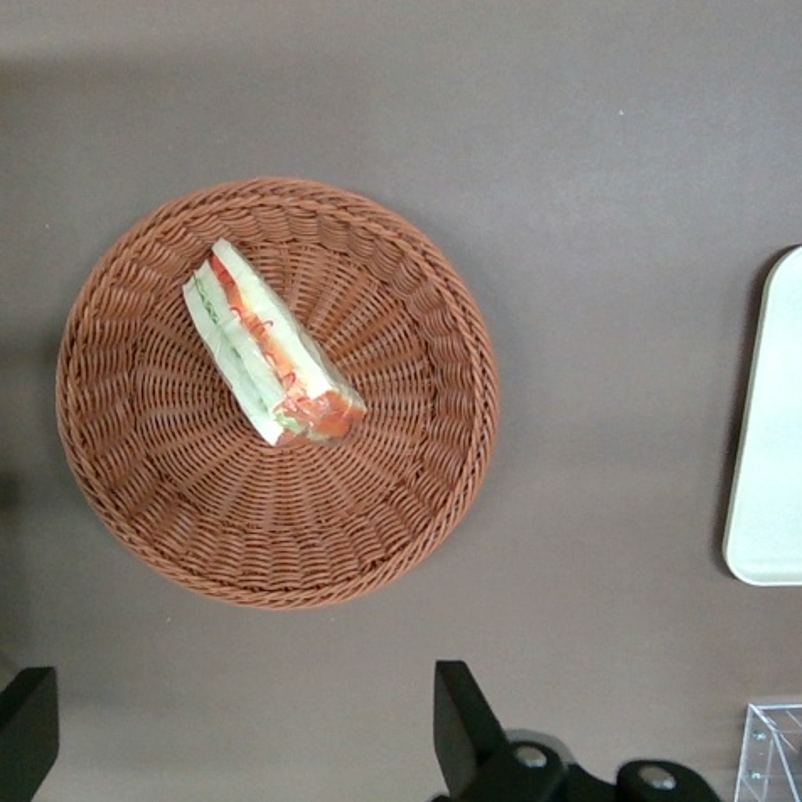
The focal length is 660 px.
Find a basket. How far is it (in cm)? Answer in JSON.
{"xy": [137, 489], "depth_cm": 47.0}
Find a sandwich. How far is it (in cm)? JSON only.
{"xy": [272, 352], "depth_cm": 36.8}
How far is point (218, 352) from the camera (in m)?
0.387
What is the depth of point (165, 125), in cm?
43.8
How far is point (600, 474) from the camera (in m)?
0.502
